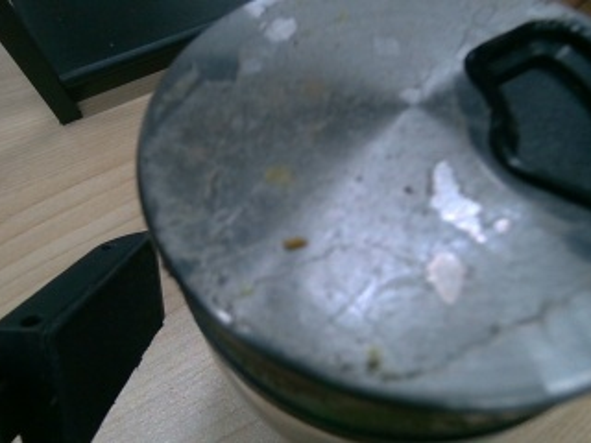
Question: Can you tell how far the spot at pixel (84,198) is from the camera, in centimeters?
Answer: Looking through the camera, the spot at pixel (84,198) is about 15.3 centimeters away.

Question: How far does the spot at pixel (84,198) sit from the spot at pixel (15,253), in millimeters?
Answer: A straight line from the spot at pixel (15,253) to the spot at pixel (84,198) would be 29 millimeters long.

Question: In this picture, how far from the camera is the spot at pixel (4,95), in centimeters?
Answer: The distance between the lens and the spot at pixel (4,95) is 18.8 centimeters.

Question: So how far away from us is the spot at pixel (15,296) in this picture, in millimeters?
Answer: The range from the camera to the spot at pixel (15,296) is 134 millimeters.

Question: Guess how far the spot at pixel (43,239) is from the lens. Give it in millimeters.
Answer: In this image, the depth of the spot at pixel (43,239) is roughly 144 millimeters.

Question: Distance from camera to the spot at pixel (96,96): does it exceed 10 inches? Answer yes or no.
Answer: no

